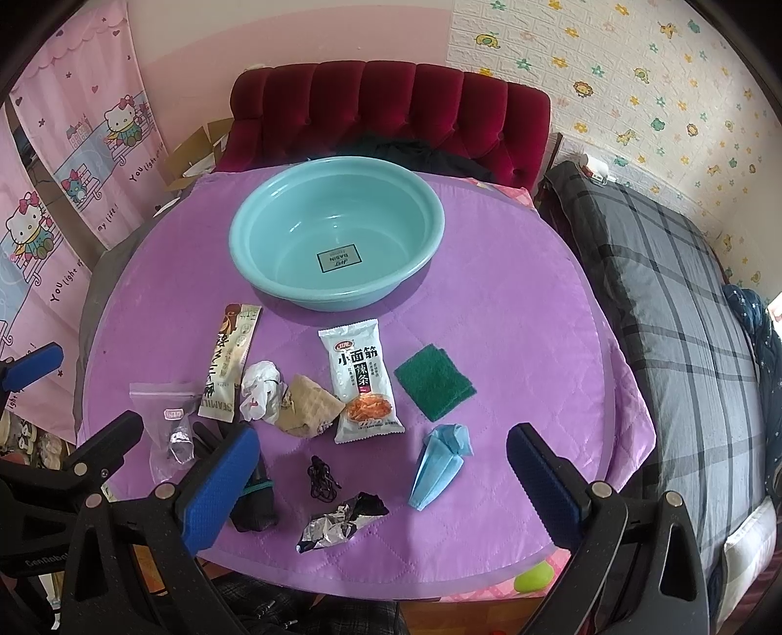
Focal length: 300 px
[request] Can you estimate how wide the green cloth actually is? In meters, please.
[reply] 0.06
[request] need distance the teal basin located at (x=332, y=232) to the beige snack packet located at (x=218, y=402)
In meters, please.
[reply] 0.30
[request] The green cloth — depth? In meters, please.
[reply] 0.33
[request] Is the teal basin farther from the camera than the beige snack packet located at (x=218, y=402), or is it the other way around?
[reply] teal basin
